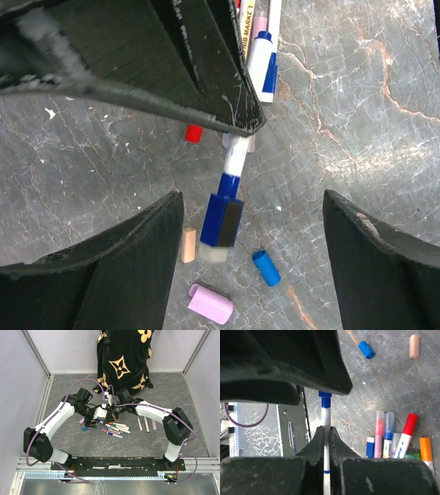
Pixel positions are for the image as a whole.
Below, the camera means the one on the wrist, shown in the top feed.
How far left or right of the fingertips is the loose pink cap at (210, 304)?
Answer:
Left: 41 mm
